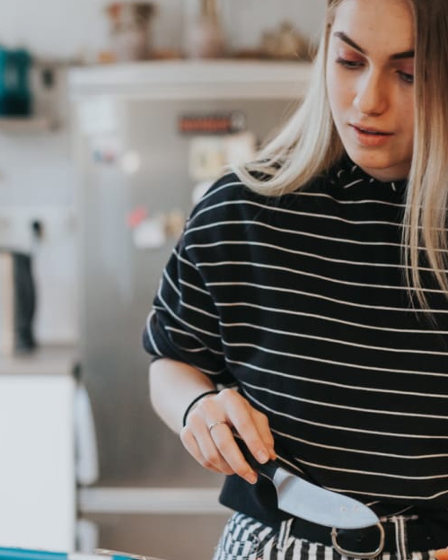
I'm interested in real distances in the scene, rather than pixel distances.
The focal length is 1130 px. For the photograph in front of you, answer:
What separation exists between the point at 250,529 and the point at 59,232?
2382 mm

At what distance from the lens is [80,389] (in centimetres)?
312

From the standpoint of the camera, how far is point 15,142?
3596 millimetres

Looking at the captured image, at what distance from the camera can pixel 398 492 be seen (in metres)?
1.26

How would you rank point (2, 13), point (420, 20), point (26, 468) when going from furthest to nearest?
point (2, 13) > point (26, 468) > point (420, 20)

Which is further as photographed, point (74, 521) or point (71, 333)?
point (71, 333)

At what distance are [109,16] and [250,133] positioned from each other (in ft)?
1.96

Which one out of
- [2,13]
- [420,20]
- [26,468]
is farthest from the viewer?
[2,13]

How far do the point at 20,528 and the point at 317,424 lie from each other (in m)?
1.90

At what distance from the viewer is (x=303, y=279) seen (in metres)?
1.32

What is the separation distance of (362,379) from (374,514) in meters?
0.16

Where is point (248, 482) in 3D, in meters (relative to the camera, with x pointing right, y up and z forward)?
(0.03, -0.22, 1.25)

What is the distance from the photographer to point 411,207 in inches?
50.5

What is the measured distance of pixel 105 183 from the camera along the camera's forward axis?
3129mm

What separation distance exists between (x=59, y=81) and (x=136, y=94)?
58 centimetres

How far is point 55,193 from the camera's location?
3597 mm

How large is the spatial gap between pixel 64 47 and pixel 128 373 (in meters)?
1.12

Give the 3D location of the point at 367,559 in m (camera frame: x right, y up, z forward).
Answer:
(0.16, -0.31, 1.24)

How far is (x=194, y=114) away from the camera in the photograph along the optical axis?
10.1 ft

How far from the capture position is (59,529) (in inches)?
119

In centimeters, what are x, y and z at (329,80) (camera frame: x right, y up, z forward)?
(12, 22, 126)

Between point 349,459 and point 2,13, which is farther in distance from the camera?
point 2,13
